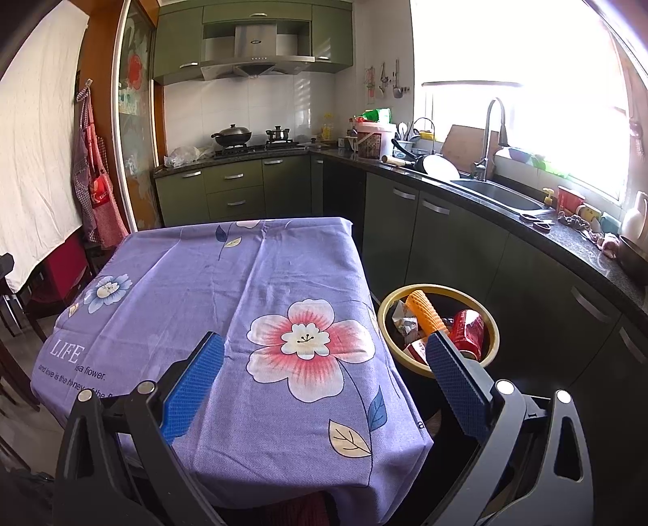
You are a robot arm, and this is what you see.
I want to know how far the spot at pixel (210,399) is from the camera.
0.227 m.

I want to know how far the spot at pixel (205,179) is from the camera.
1.679 m.

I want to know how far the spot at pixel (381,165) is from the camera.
1.083 m.

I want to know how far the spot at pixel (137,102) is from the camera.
1.082 m.

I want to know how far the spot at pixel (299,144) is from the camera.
2.040 m.

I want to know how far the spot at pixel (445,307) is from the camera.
0.470 m.

